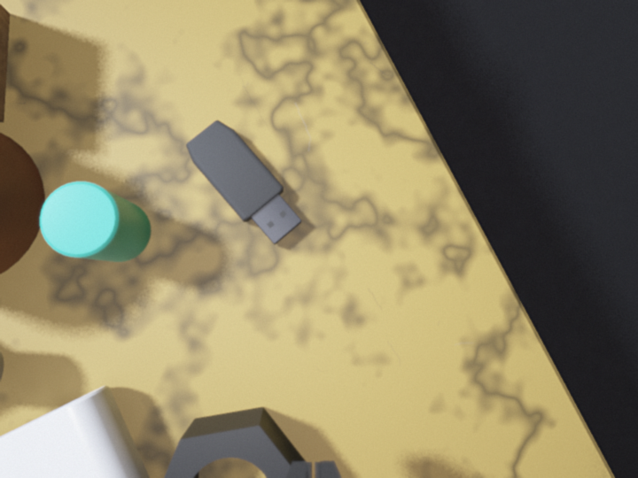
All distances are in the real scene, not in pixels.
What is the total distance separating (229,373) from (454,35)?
0.71m

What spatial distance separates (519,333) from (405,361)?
4.1 cm

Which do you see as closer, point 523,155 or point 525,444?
point 525,444

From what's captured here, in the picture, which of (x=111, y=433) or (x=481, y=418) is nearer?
(x=111, y=433)

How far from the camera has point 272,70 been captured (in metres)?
0.16

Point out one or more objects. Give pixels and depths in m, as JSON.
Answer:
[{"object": "plug", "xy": [242, 180], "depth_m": 0.148}, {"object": "cylinder", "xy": [94, 224], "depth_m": 0.121}]

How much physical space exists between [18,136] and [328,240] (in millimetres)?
110

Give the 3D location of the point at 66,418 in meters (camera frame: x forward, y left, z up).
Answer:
(0.126, 0.070, -0.050)

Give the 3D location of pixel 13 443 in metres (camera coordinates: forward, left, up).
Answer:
(0.125, 0.084, -0.056)

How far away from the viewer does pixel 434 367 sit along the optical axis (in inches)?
6.05

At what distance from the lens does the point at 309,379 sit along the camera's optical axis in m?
0.15

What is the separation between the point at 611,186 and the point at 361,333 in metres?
0.53

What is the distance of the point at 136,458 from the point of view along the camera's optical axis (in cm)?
13.6

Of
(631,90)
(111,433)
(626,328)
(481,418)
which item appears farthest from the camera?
(626,328)

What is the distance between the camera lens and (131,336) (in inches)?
5.84

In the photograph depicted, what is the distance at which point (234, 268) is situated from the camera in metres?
0.15

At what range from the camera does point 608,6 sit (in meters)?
0.45

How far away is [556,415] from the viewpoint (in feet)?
0.51
